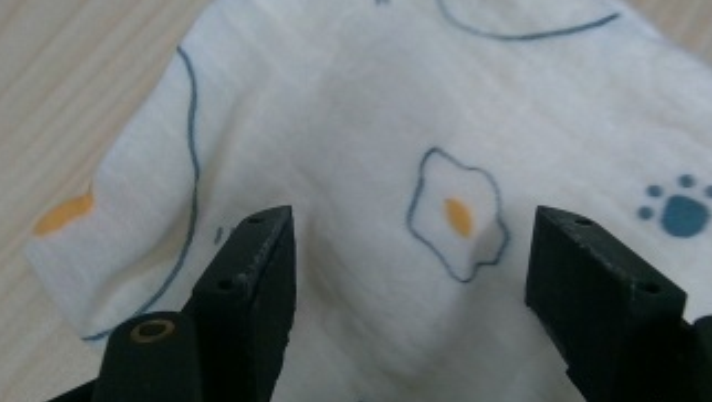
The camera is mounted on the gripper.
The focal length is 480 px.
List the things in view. A white printed cloth on a light wood-look surface, with two black gripper fingers in front.
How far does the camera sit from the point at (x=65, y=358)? Approximately 12.3 centimeters.
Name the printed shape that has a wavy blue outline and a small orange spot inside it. a fried egg shape
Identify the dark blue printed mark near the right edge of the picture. a paw print
